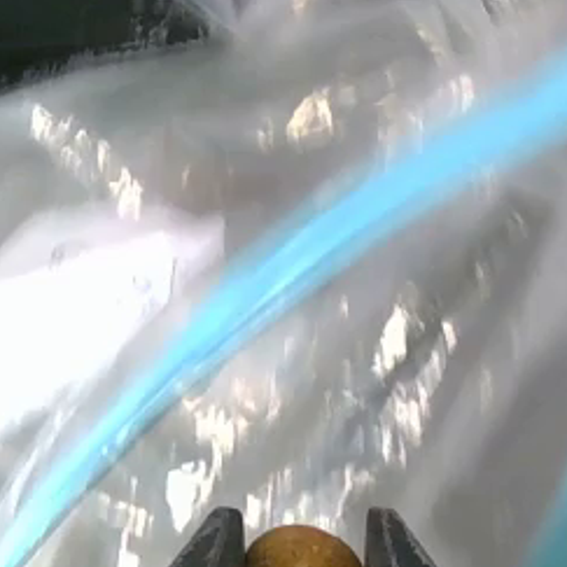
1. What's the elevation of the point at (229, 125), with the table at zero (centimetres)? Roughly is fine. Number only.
0
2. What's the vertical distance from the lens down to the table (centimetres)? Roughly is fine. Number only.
17
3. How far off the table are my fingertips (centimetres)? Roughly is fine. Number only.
3
